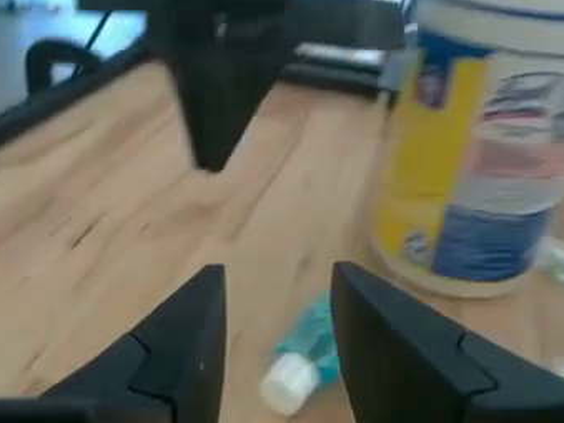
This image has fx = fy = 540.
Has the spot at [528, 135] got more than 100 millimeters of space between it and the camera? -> yes
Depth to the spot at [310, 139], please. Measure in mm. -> 533
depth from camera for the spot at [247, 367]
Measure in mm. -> 296
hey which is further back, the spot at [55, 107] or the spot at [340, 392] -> spot at [55, 107]
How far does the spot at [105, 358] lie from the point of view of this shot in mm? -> 65
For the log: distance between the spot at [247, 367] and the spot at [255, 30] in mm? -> 175
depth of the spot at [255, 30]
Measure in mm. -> 246
